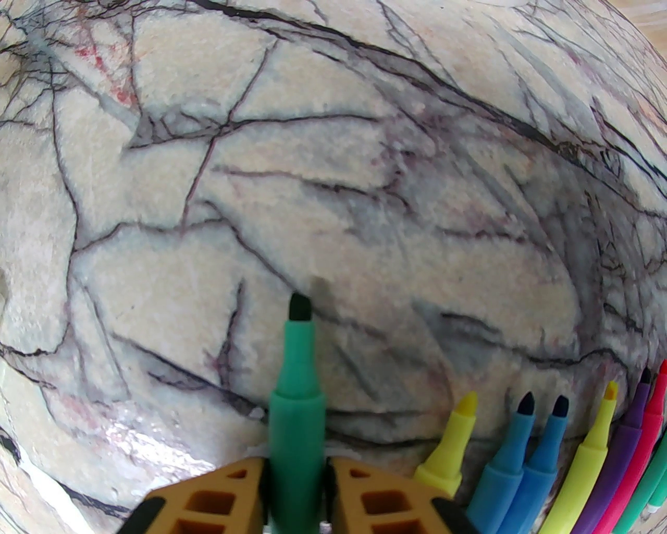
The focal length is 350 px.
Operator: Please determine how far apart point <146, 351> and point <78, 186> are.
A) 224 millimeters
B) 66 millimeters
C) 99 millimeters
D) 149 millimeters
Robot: B
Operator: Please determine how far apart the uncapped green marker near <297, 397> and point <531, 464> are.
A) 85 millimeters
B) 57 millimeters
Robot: A
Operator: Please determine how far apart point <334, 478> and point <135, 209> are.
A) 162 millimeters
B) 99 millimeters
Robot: B
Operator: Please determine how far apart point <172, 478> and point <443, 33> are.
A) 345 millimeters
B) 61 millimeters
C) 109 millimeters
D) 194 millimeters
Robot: D
